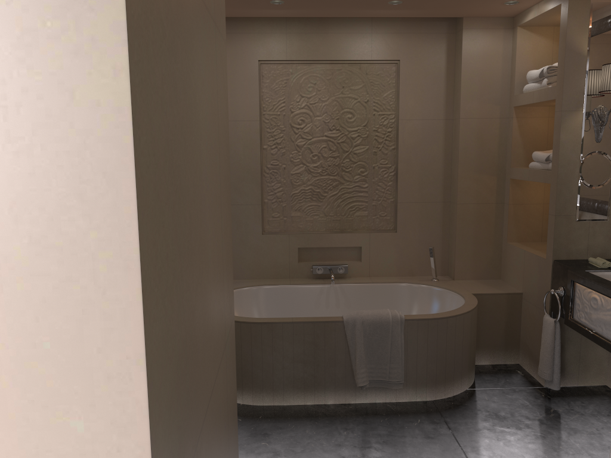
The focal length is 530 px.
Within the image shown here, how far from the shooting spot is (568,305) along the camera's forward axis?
3.08 m

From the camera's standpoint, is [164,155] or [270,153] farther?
[270,153]

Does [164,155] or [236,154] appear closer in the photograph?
[164,155]

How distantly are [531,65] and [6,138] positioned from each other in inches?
159

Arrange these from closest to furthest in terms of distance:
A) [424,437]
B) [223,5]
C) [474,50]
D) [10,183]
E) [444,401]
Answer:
[10,183]
[223,5]
[424,437]
[444,401]
[474,50]

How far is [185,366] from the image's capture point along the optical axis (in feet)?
2.12

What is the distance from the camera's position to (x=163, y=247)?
538 mm

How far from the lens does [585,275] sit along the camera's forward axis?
9.64ft

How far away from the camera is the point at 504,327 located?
12.5ft

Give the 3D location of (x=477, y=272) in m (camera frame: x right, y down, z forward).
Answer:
(1.34, 0.34, 4.13)

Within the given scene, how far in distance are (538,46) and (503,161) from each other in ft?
2.78

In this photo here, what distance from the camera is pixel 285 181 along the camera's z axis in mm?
4132

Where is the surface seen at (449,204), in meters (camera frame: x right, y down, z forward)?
(1.14, -0.19, 4.19)

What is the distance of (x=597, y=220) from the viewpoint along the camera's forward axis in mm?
3319

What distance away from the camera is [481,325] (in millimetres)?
3791

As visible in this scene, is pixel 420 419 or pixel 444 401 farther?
pixel 444 401

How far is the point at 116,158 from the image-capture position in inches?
17.2

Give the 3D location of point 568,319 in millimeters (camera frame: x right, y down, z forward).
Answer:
(1531, 530, 3082)

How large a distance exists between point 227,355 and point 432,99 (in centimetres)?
341

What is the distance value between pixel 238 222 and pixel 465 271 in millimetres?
1806

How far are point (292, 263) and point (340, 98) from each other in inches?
52.9

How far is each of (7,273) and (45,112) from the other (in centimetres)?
14

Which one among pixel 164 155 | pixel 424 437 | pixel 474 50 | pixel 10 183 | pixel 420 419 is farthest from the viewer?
pixel 474 50
